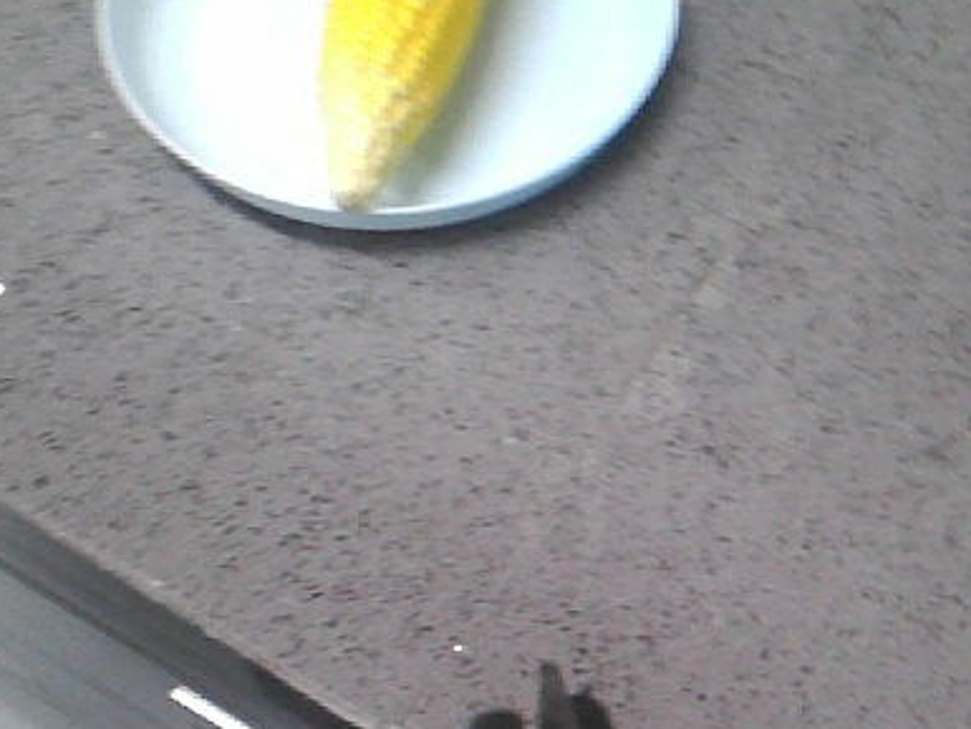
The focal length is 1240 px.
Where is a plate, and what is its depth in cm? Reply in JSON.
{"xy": [583, 61], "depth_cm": 41.1}
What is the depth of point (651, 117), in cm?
40.6
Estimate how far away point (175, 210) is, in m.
0.384
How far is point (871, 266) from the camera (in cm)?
37.9
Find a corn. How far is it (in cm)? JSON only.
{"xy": [404, 13], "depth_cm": 36.1}
